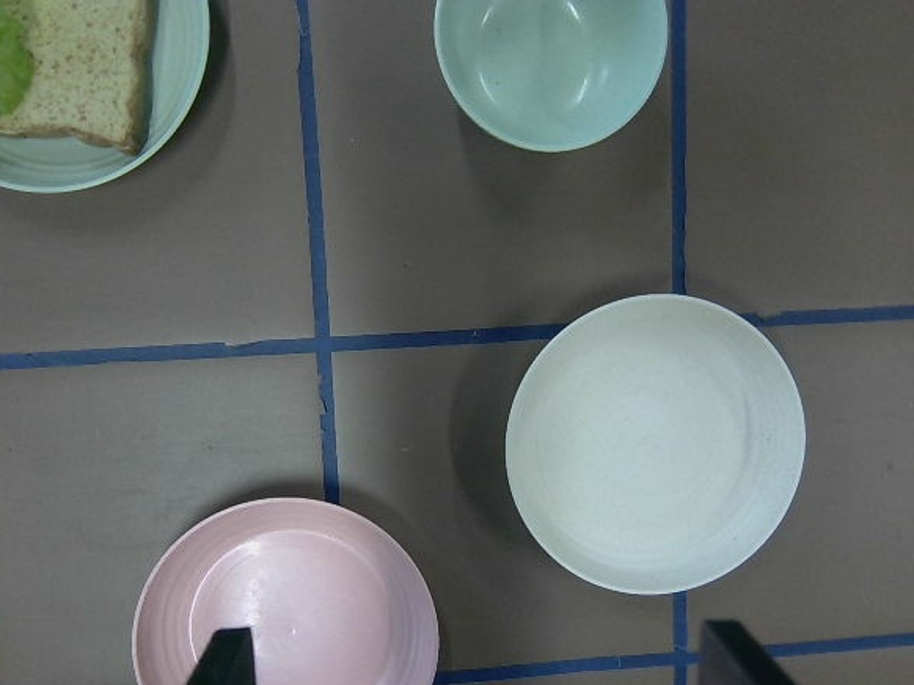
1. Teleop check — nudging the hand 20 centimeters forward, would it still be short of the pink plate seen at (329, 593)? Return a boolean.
true
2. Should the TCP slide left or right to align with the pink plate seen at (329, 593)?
left
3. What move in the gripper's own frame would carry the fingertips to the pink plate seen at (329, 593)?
7.4 centimeters to the left; 12.9 centimeters down; 33.8 centimeters forward
